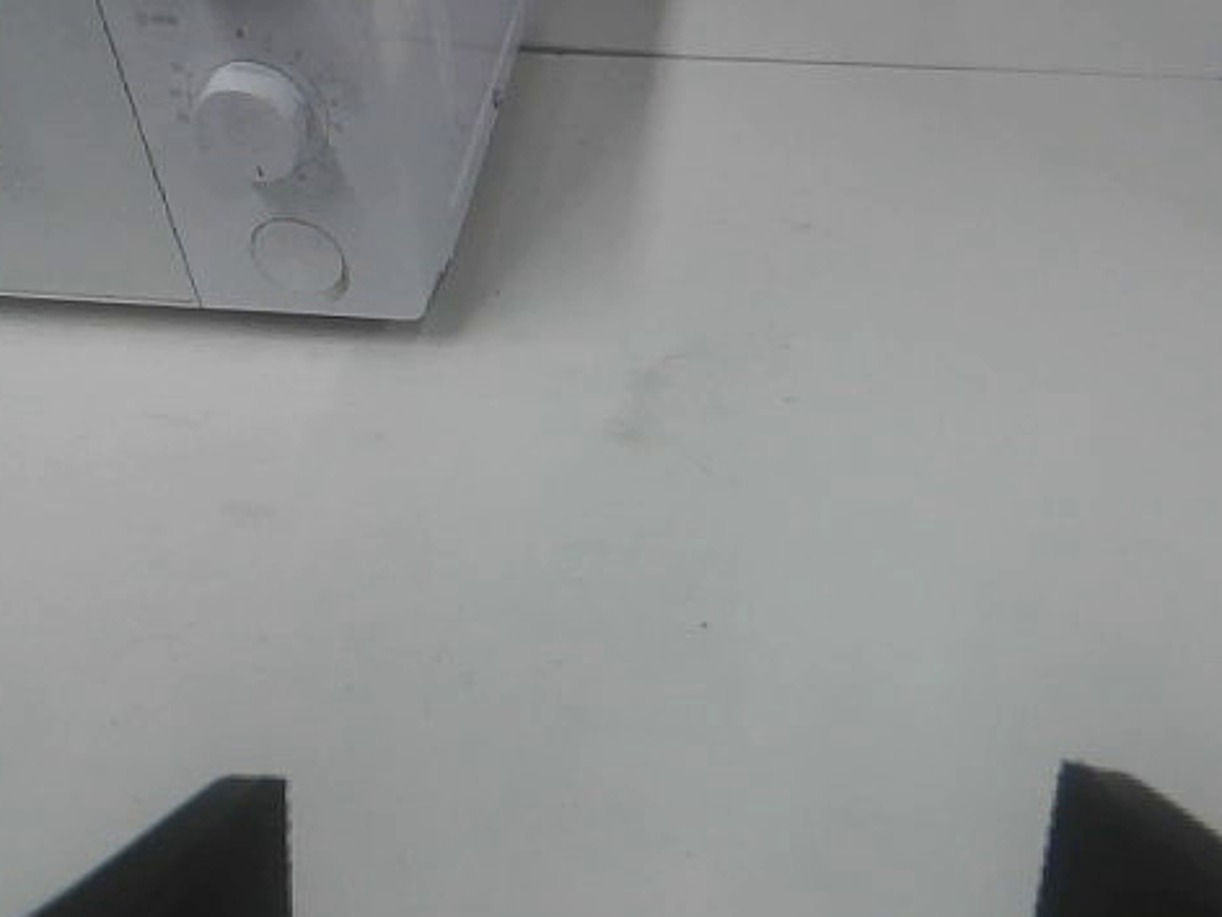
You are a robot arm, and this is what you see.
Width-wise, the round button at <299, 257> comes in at 3 centimeters.
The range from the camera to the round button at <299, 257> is 50 centimeters.
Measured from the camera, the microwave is 46 centimeters away.
